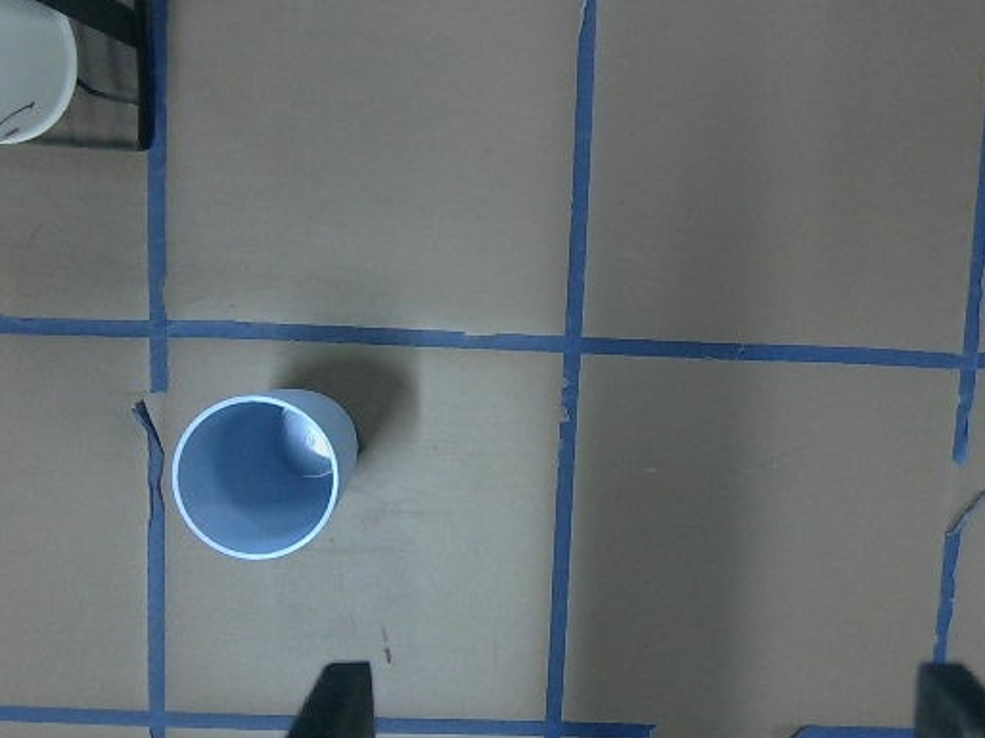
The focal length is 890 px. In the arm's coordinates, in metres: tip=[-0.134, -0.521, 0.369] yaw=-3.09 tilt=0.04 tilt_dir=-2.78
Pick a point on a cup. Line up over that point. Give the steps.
Cup: at (263, 466)
Spot straight below the gripper: (566, 403)
Error right in the picture ~ -0.176 m
Error up in the picture ~ -0.033 m
Picture right, in the arm's axes = (cos(yaw), sin(yaw)) = (cos(-3.09), sin(-3.09)) = (-0.999, -0.052)
Picture up, in the arm's axes = (-sin(yaw), cos(yaw)) = (0.052, -0.999)
Move = error right * picture right + error up * picture up = -0.176 * (-0.999, -0.052) + (-0.033) * (0.052, -0.999) = (0.174, 0.042) m
New position = tip + move = (-0.134, -0.521) + (0.174, 0.042) = (0.040, -0.479) m
Length of the move = sqrt(0.174**2 + 0.042**2) = 0.179 m
Lined up to begin with (within 0.02 m)? 0.179 >= 0.02, so no
